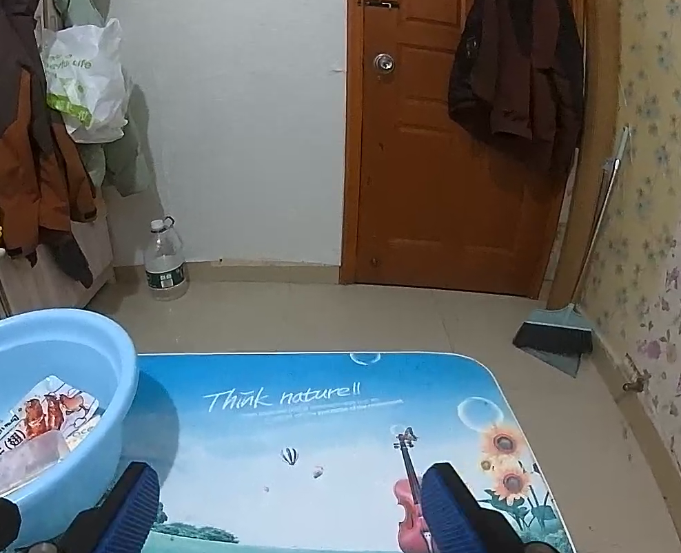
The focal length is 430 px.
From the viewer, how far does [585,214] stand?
4.637 feet

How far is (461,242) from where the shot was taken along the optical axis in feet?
5.55

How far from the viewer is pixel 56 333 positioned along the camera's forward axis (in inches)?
13.39

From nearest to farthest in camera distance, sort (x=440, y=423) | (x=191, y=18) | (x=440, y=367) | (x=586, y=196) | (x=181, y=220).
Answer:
(x=440, y=423) < (x=440, y=367) < (x=191, y=18) < (x=586, y=196) < (x=181, y=220)

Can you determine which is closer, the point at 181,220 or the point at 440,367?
the point at 440,367

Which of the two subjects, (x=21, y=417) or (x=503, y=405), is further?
(x=503, y=405)

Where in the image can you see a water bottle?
(165, 260)

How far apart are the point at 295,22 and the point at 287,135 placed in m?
0.44

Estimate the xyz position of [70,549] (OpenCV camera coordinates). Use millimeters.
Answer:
(-52, 52, 56)

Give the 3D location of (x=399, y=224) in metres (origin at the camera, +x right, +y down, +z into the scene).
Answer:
(0.234, -0.208, 1.662)

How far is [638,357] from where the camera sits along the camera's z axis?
115.2cm

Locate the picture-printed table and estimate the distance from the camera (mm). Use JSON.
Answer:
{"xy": [323, 432], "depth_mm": 361}

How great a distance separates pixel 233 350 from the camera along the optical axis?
1352 millimetres

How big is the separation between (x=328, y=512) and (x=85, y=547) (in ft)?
0.85

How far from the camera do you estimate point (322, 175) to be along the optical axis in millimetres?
1585

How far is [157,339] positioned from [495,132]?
1365 millimetres

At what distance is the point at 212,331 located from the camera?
1.44 m

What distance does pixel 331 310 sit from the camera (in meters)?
1.61

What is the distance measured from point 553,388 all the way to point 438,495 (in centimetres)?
139.9

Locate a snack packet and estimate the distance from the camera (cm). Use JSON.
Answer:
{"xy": [27, 425], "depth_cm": 27.9}
